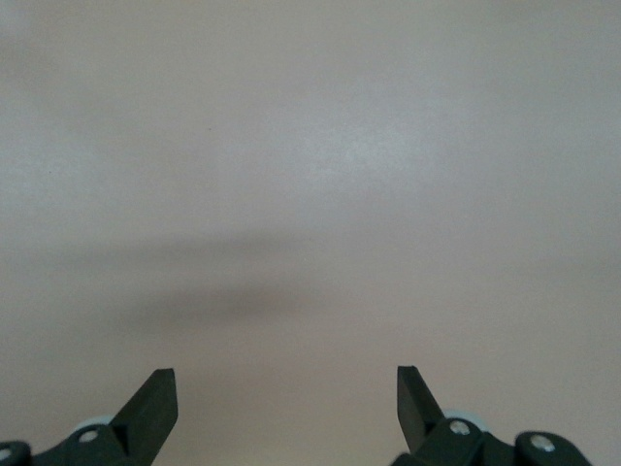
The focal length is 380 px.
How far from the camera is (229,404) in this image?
618mm

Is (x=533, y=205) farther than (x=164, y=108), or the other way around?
(x=533, y=205)

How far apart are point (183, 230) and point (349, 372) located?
0.353 m

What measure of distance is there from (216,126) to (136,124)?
4.71 inches

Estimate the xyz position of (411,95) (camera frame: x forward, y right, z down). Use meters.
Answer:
(0.567, 0.150, -0.210)

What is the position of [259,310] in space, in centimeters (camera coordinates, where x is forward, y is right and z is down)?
(60.1, -8.5, 12.1)

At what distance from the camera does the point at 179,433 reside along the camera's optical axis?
0.618m

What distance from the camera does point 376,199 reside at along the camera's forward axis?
0.586m

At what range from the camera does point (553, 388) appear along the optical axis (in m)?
0.635

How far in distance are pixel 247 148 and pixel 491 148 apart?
37.6 cm

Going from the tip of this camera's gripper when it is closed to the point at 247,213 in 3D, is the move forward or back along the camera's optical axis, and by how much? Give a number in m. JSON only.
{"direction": "forward", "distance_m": 0.417}

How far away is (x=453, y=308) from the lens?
613 mm

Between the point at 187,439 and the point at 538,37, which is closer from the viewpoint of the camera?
the point at 538,37

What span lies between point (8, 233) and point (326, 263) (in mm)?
491

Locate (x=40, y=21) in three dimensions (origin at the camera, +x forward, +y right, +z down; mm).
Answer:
(534, -390, -305)

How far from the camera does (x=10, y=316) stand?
0.584 metres

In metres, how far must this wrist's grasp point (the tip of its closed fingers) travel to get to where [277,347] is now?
0.465

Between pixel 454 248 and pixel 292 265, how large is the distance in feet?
0.855

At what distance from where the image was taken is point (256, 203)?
57.9cm

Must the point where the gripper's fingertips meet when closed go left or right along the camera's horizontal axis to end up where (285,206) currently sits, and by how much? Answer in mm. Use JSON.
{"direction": "left", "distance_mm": 31}

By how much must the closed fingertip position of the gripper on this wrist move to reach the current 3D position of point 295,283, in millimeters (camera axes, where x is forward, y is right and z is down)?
(434, -17, 19)

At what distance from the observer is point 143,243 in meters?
0.579

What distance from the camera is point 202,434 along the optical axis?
0.621m

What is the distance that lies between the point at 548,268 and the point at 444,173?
236mm

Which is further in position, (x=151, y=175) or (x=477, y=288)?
(x=477, y=288)
